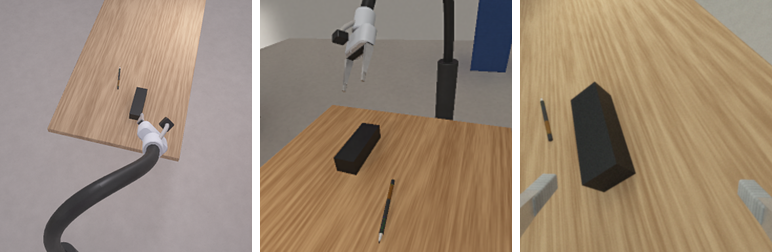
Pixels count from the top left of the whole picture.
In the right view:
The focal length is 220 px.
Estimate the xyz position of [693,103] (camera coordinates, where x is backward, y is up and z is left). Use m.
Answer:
(-0.259, 0.027, -0.056)

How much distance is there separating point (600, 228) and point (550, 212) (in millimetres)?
95

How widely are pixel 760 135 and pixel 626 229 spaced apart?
0.542ft

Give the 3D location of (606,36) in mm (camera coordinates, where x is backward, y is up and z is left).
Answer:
(-433, 182, 80)

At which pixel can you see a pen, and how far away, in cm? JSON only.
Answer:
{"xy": [546, 121], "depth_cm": 39.6}

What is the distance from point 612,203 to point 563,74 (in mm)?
314

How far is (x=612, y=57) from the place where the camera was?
389mm

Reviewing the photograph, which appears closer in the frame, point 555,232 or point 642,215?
point 642,215

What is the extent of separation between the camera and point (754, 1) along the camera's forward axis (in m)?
1.39

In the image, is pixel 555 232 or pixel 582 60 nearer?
pixel 555 232

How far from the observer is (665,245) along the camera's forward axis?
20.6cm

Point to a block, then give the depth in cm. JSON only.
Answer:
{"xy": [600, 140], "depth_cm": 25.4}

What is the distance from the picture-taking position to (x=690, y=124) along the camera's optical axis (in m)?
0.25

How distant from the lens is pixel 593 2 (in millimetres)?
542

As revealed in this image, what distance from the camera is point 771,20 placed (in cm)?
126.6

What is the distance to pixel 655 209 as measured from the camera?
22.6 cm

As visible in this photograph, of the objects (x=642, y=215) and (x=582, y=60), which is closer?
(x=642, y=215)

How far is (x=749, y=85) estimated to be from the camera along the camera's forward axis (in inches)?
9.18

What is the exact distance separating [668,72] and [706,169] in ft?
0.48
